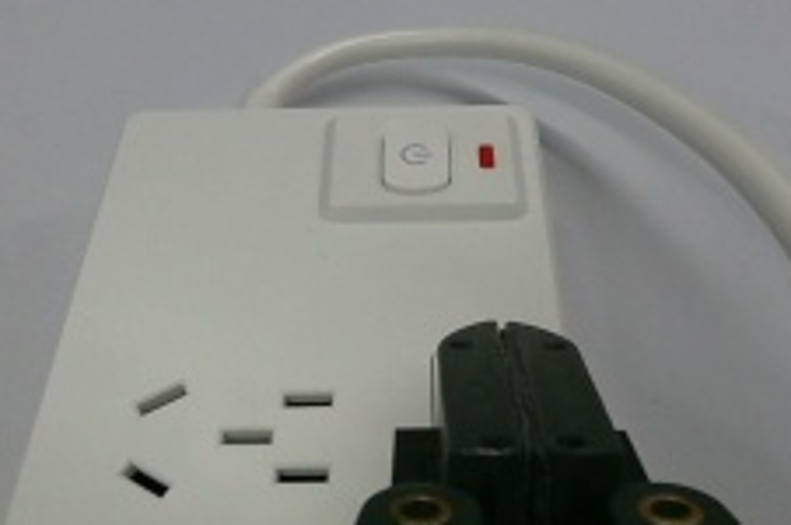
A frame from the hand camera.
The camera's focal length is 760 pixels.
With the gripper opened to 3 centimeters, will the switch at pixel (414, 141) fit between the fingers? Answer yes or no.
Yes.
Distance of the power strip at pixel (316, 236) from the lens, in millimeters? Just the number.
138
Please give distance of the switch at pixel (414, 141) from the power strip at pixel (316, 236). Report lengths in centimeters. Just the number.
2.8
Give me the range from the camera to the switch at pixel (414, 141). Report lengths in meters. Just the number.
0.149
